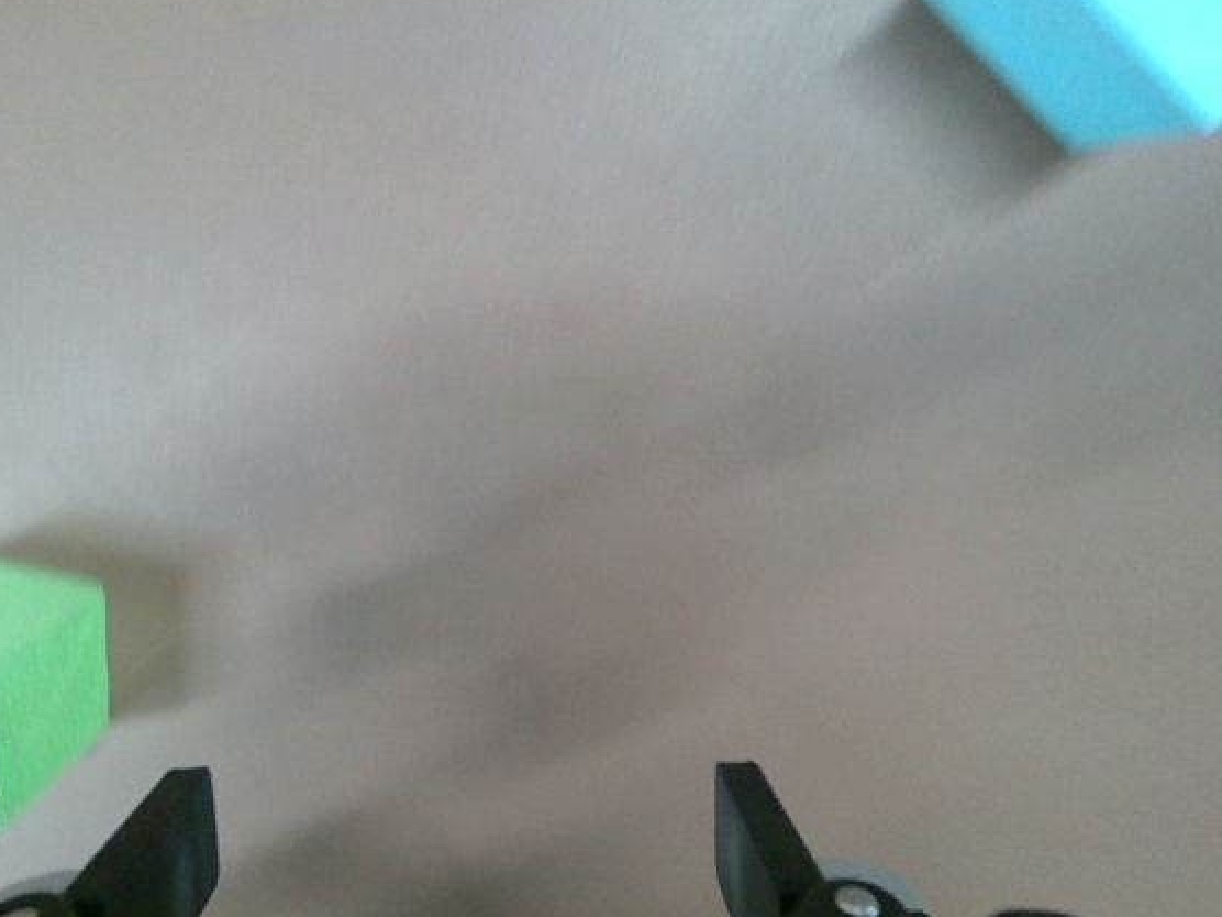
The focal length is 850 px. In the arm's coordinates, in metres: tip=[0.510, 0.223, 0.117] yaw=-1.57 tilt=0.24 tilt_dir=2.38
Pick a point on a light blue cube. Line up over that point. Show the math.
Light blue cube: pixel (1091, 34)
Where the gripper would land: (550, 541)
Offset right in the image ~ 0.121 m
Offset up in the image ~ 0.139 m
Image right, in the arm's axes = (cos(yaw), sin(yaw)) = (cos(-1.57), sin(-1.57)) = (0.001, -1.000)
Image up, in the arm's axes = (-sin(yaw), cos(yaw)) = (1.000, 0.001)
Move = offset right * image right + offset up * image up = 0.121 * (0.001, -1.000) + 0.139 * (1.000, 0.001) = (0.139, -0.121) m
Target = tip + move = (0.510, 0.223) + (0.139, -0.121) = (0.649, 0.102) m
Distance to move = sqrt(0.139**2 + (-0.121)**2) = 0.184 m
Lined up to begin with (within 0.02 m)? 0.184 >= 0.02, so no
